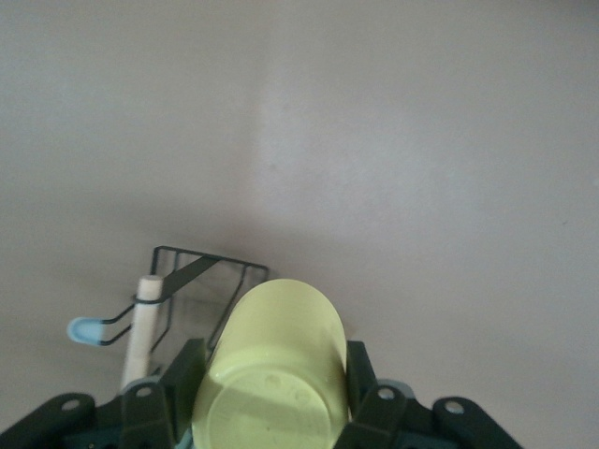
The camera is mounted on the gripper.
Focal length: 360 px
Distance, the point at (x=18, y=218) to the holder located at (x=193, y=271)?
around 257mm
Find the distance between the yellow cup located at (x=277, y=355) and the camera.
around 122mm
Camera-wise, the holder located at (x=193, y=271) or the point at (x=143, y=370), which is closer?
the point at (x=143, y=370)
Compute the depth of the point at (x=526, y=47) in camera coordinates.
around 386mm
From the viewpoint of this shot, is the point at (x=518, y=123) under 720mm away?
yep
